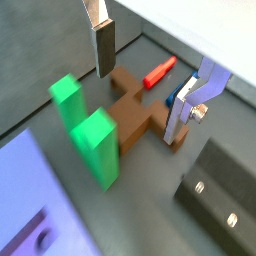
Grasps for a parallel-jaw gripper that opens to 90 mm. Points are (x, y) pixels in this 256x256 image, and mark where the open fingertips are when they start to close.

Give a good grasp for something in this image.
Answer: [[58, 139], [98, 100]]

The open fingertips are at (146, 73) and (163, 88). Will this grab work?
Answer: Yes

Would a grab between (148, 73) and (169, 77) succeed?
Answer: Yes

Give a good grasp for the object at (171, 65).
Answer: [[153, 67], [170, 81]]

